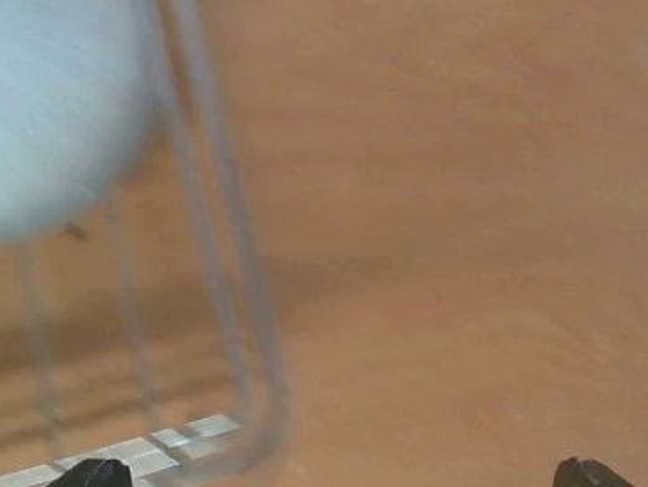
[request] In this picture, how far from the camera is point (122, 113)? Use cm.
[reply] Approximately 21.9cm.
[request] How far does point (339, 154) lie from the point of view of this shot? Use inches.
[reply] Close to 10.5in.
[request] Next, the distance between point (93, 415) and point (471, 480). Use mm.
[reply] I'd say 130mm.
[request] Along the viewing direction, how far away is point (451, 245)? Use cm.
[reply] I'd estimate 25.9cm.
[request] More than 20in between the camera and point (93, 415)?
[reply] Nope
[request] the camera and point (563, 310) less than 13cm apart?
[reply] Nope
